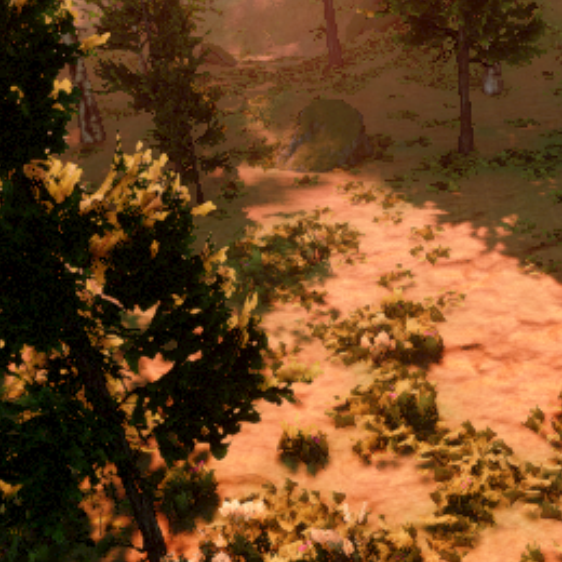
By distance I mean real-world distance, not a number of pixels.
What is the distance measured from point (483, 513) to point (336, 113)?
14.8 m

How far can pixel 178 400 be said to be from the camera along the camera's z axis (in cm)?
590

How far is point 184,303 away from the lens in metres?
6.34

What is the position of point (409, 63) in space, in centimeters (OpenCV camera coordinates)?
(488, -805, 2618)

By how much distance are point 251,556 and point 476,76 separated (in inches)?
868

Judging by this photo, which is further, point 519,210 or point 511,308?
point 519,210

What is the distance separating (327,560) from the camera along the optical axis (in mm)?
7461

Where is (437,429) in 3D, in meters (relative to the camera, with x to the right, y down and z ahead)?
(2.11, 1.99, 9.06)

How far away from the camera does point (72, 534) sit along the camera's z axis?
8.17 m

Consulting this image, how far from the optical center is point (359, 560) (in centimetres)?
714

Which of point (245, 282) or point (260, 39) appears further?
point (260, 39)

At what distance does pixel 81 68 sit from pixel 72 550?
18.3 metres

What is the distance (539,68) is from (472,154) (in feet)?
27.1

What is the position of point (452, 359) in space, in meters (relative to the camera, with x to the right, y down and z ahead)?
(2.68, 1.24, 10.55)

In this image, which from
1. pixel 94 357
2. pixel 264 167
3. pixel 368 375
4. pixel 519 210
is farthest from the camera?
pixel 264 167

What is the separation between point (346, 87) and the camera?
82.6 ft

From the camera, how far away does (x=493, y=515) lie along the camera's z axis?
7531mm

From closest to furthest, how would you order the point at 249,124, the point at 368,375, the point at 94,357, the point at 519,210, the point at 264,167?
the point at 94,357 → the point at 368,375 → the point at 519,210 → the point at 264,167 → the point at 249,124

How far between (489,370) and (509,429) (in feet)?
4.52

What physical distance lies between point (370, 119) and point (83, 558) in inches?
702

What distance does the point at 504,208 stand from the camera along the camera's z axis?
15.4 meters

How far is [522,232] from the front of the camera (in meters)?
14.2

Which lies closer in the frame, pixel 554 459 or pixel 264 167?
pixel 554 459
